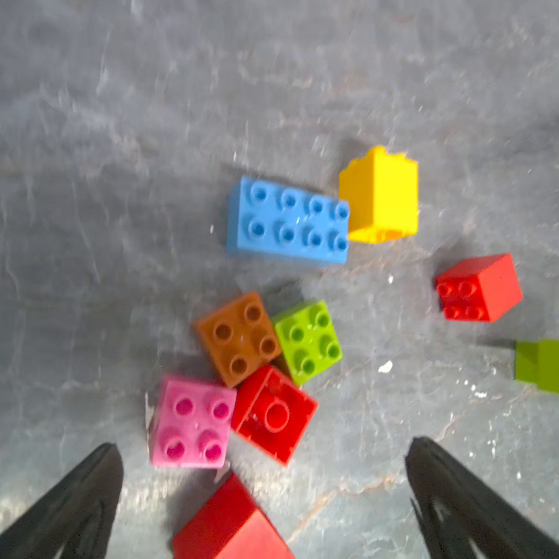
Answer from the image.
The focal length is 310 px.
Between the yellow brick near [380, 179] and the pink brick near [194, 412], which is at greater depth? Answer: the yellow brick
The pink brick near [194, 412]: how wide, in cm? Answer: about 3.3 centimeters
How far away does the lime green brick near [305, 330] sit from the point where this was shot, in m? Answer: about 0.158 meters
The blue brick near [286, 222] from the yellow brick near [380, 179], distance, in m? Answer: about 0.057 meters
